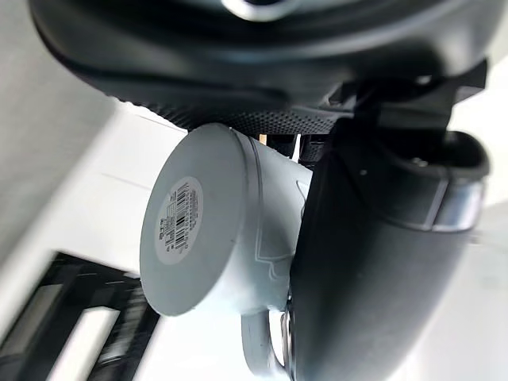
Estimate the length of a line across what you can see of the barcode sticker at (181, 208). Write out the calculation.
Real size ≈ 3.2 cm
Endpoints: (166, 263), (191, 177)
Size in pixels = √((191 - 166)² + (263 - 177)²) = 90 px
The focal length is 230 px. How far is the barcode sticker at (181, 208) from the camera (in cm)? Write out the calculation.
Distance = focal length × real size / size in pixels = 230 × 3.2 / 90 = 8.2 cm
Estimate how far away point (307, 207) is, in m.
0.061
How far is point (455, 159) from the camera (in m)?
0.046
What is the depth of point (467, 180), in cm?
4.3
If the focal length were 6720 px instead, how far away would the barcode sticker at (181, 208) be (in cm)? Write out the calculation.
Distance = focal length × real size / size in pixels = 6720 × 3.2 / 90 = 238.9 cm
